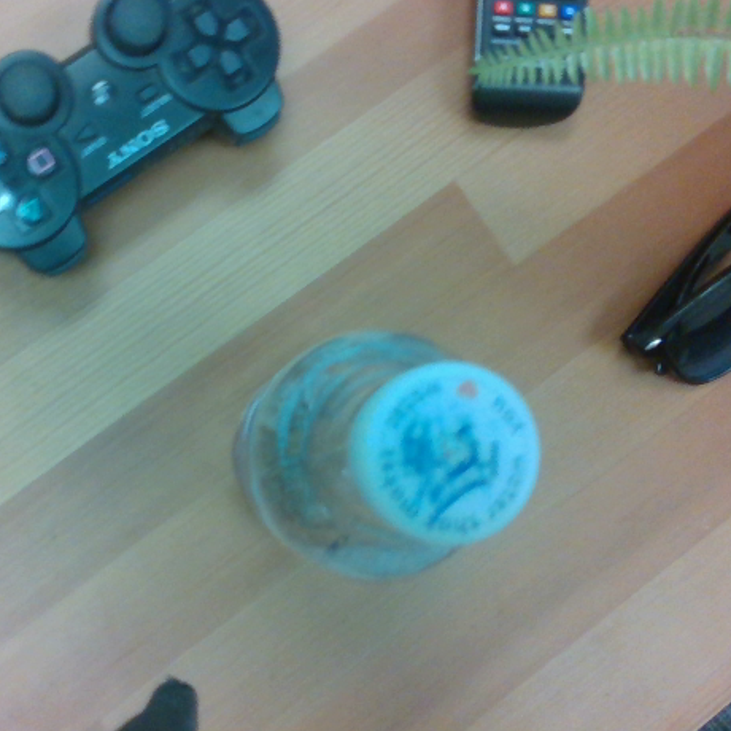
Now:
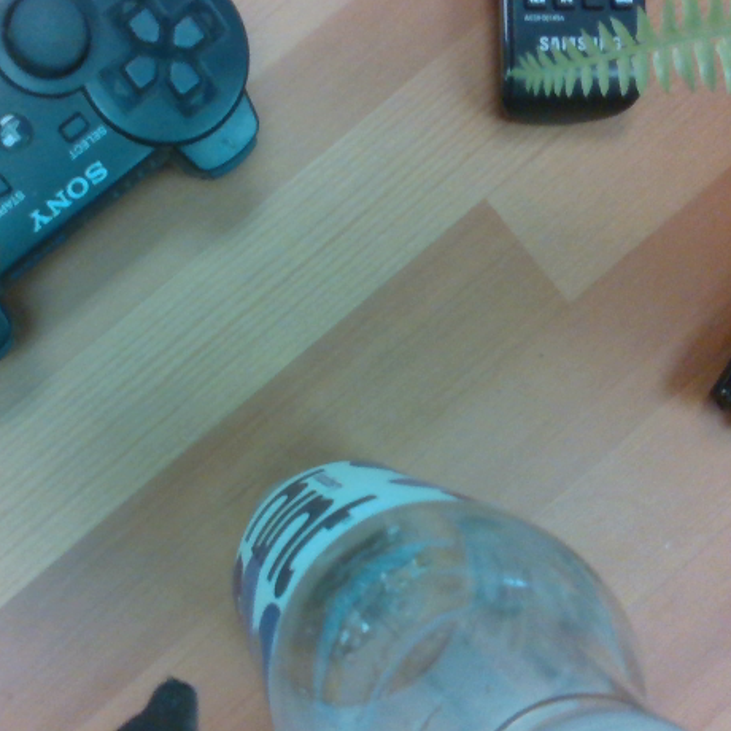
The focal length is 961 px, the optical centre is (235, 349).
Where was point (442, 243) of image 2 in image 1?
[419, 213]
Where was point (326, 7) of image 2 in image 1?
[340, 26]
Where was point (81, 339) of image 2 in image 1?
[134, 264]
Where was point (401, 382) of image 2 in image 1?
[380, 317]
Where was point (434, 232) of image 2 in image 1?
[414, 204]
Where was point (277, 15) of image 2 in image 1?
[302, 29]
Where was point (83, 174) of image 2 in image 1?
[150, 128]
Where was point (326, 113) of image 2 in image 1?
[335, 106]
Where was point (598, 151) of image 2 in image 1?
[545, 152]
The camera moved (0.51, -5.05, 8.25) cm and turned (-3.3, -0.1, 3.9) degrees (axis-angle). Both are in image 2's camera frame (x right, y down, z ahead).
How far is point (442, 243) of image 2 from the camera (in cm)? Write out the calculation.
In image 1: (419, 213)
Lens distortion: small
With the camera's turn undone = (419, 213) rotated by (3.3, 0.1, -3.9) degrees = (411, 144)
Shift in y = 144 - 243 = -99 px
Pixels from centre = 144 - 349 = -205 px
Depth = (focal length * move down - pixels from centre * move ahead) / shift = (961 * (-5.05) - (-205) * 8.25) / (-99) = (-4853.05 - (-1691.25)) / (-99) = -3161.8 / (-99) = 31.9 cm
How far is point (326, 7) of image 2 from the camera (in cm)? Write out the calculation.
In image 1: (340, 26)
Lens distortion: small
With the camera's turn undone = (340, 26) rotated by (3.3, 0.1, -3.9) degrees = (319, -44)
Shift in y = -44 - 7 = -51 px
Pixels from centre = -44 - 349 = -393 px
Depth = (focal length * move down - pixels from centre * move ahead) / shift = (961 * (-5.05) - (-393) * 8.25) / (-51) = (-4853.05 - (-3242.25)) / (-51) = -1610.8 / (-51) = 31.6 cm
